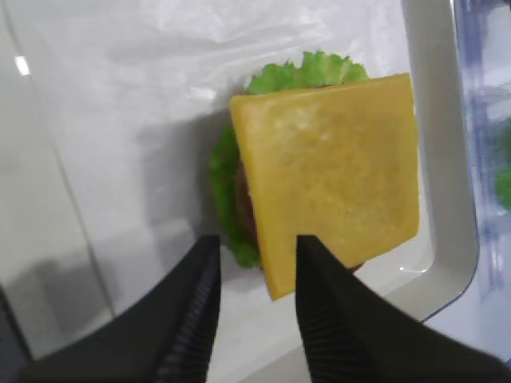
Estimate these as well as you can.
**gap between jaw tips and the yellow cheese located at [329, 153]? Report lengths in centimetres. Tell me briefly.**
Estimated at 6.5 centimetres.

